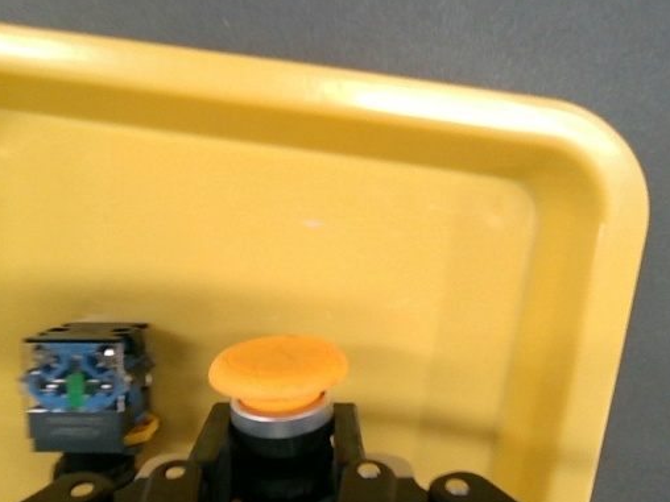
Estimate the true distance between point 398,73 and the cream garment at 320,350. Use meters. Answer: The camera can't see the cream garment from here.
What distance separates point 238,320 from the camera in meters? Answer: 0.195m
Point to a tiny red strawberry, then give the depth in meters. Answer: I don't see the tiny red strawberry anywhere in the frame.
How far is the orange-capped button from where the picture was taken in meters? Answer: 0.134m
